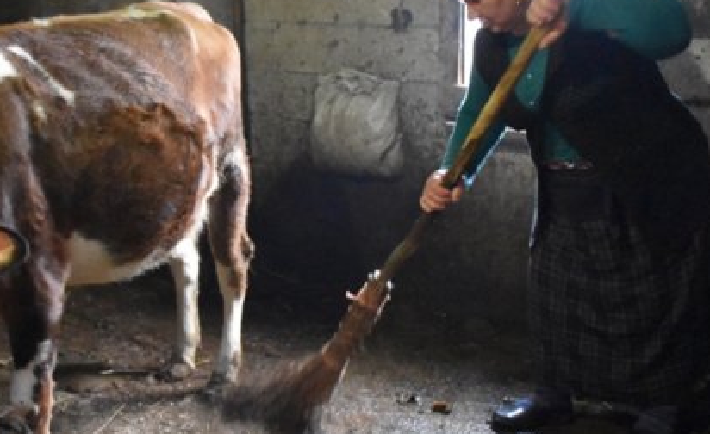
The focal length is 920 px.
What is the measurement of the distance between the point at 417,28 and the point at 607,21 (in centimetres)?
200

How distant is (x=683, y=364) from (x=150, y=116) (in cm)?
207

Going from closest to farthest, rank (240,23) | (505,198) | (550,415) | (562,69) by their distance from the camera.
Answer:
(562,69), (550,415), (505,198), (240,23)

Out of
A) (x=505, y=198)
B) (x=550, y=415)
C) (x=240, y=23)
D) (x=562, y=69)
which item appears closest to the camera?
(x=562, y=69)

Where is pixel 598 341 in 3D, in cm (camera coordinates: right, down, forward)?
(86, 44, 336)

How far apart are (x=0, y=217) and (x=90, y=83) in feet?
2.18

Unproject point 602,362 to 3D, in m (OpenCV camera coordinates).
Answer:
(0.88, 0.52, 3.38)

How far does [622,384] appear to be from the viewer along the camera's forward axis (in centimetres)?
337

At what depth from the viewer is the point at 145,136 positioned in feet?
10.6

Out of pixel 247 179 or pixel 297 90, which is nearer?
pixel 247 179

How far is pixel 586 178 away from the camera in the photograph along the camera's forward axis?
313 centimetres

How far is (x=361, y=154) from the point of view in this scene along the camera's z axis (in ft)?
15.8

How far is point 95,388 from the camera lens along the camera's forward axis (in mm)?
3950

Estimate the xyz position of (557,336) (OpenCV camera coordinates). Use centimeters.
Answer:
(74, 44, 346)

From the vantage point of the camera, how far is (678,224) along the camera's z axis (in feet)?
10.1

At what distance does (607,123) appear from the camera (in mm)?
2939

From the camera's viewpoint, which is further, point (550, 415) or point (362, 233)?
point (362, 233)

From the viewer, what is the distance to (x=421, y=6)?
4.63 m

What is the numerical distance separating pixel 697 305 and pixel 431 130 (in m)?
1.84

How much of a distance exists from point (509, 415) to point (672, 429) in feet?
1.91

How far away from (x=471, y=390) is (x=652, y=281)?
3.58ft

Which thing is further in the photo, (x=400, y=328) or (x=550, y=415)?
(x=400, y=328)

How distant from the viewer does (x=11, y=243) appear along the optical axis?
2.24 meters
